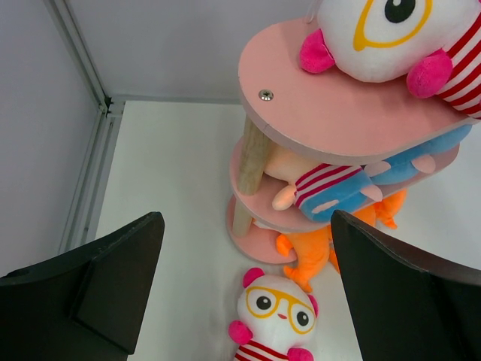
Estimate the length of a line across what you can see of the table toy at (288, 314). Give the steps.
Physical size ≈ 12.5 cm
Edges: (238, 314), (317, 314)
Size in the image = 317 - 238 = 79 px
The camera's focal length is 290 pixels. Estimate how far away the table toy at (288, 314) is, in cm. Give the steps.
Distance = focal length × physical size / size in the image = 290 × 12.5 / 79 = 45.9 cm
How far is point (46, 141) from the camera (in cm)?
51.3
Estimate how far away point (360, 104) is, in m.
0.258
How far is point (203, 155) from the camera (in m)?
0.649
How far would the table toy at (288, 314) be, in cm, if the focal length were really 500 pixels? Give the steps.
Distance = focal length × physical size / size in the image = 500 × 12.5 / 79 = 79.1 cm
